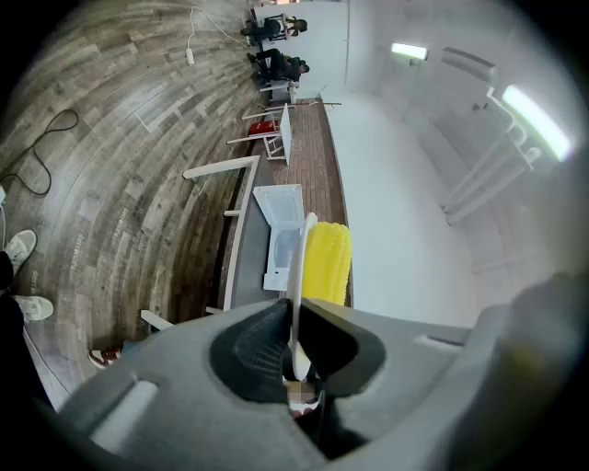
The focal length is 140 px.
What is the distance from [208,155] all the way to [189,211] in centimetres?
65.6

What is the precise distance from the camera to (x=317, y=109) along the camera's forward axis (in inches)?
95.65

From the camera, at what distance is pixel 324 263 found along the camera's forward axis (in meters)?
0.131

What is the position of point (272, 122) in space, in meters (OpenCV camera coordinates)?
(-0.375, -1.952, 2.025)

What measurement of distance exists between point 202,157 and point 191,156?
137 millimetres

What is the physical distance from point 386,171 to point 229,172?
201.4 cm

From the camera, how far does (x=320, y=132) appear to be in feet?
6.794

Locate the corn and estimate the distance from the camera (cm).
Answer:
[329,261], 13.2 cm

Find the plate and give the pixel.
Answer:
(299, 258)

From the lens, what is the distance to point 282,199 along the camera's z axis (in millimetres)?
698

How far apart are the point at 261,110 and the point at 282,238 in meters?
3.230

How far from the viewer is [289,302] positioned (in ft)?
0.334

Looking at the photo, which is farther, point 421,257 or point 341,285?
point 421,257

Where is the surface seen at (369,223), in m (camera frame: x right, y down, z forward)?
(0.744, -0.113, 1.276)

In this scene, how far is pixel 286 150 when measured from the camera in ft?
5.516

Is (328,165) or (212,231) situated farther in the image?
(328,165)

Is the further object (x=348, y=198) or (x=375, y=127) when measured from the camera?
(x=375, y=127)

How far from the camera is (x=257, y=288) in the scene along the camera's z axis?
29.04 inches

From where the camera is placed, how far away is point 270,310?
0.280 feet
